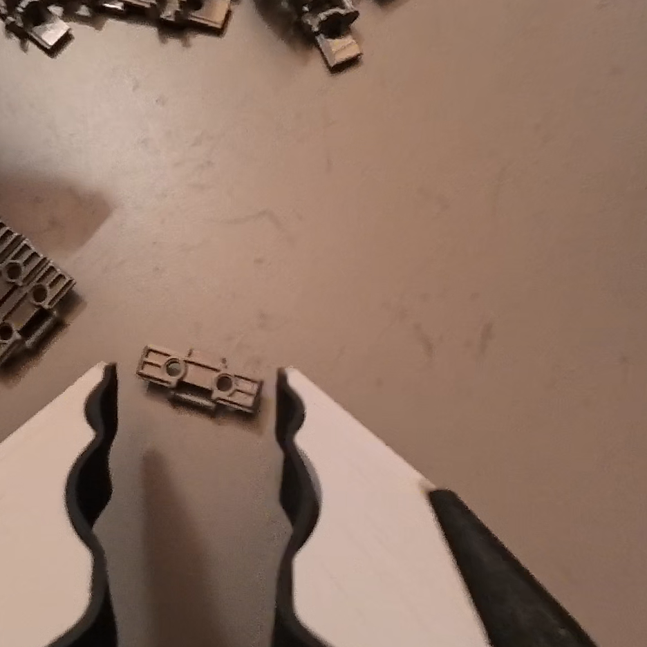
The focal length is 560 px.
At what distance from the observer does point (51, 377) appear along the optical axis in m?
0.165

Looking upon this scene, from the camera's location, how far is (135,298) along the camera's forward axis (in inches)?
6.95

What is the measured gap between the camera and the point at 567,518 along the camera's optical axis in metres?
0.167

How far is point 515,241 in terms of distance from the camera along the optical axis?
0.195 metres

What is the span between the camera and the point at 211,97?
0.204 meters

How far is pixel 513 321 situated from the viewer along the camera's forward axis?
18.6 cm

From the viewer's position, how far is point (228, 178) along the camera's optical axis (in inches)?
7.64

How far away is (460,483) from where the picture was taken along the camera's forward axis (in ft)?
0.549

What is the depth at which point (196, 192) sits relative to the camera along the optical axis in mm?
191

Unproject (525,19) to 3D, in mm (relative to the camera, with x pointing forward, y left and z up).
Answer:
(222, -60, 95)

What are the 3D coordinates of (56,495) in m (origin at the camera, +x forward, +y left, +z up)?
(0.080, 0.043, -0.028)
